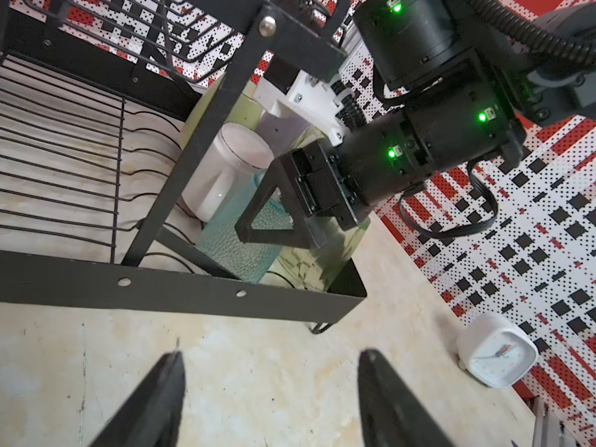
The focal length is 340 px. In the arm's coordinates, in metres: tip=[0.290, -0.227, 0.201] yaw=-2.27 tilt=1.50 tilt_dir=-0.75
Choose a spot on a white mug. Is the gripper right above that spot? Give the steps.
White mug: pixel (225, 171)
Going straight down, the gripper lands: below the picture
Offset right in the picture ≈ 0.006 m
Offset up in the picture ≈ 0.237 m
Picture right, in the arm's axes = (cos(yaw), sin(yaw)) = (cos(-2.27), sin(-2.27)) = (-0.644, -0.765)
Picture up, in the arm's axes = (-sin(yaw), cos(yaw)) = (0.765, -0.644)
Move = offset right * picture right + offset up * picture up = 0.006 * (-0.644, -0.765) + 0.237 * (0.765, -0.644) = (0.177, -0.157) m
New position = tip + move = (0.290, -0.227) + (0.177, -0.157) = (0.467, -0.384) m
Length of the move = sqrt(0.177^2 + (-0.157)^2) = 0.237 m
Lined up (within 0.02 m)? 0.237 >= 0.02, so no
